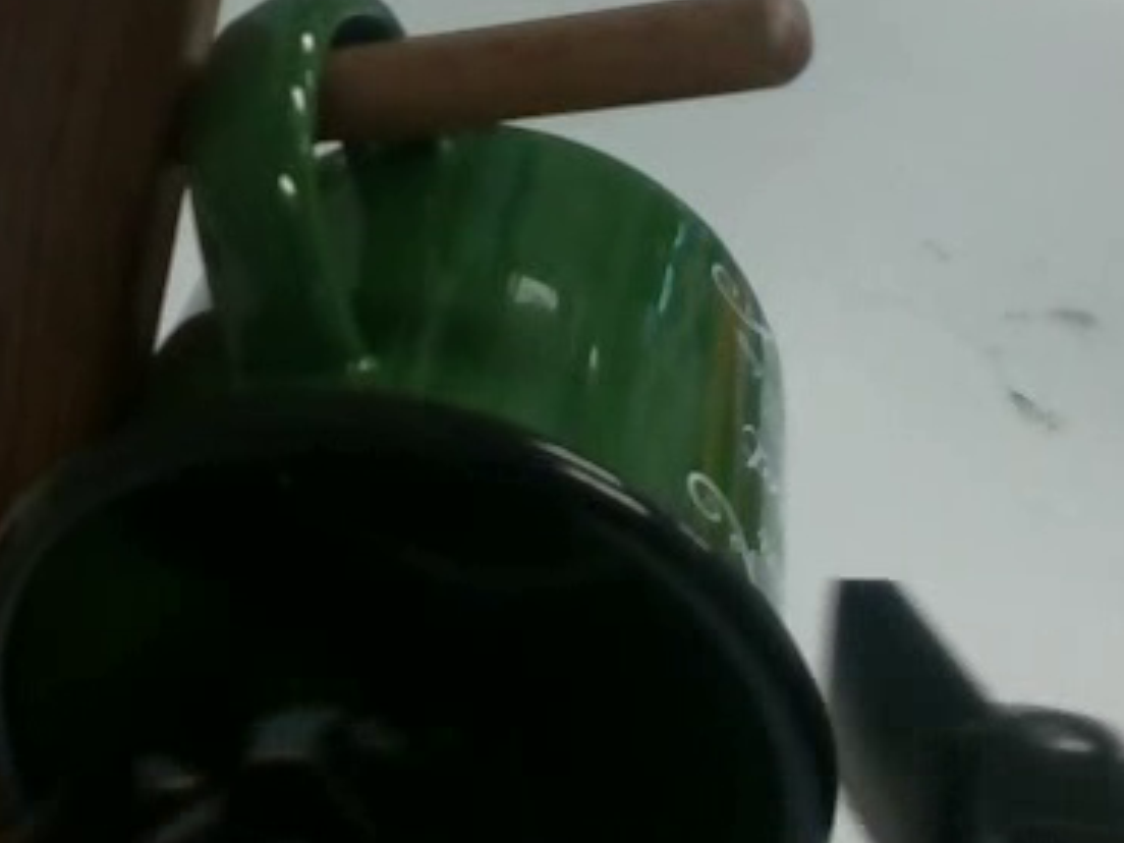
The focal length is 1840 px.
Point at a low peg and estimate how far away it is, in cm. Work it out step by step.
Position in the image: (572, 62)
Endpoints: (324, 101), (811, 31)
Span in pixels = √((811 - 324)² + (101 - 31)²) = 492 px
Actual span ≈ 4.8 cm
Depth = focal length × actual span / span in pixels = 1840 × 4.8 / 492 = 18.0 cm
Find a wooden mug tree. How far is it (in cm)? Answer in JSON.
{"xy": [87, 62], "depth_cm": 18.1}
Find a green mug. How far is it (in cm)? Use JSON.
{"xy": [572, 303], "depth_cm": 19.8}
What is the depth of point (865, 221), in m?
0.452
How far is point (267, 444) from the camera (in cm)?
17.7
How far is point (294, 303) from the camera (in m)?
0.181
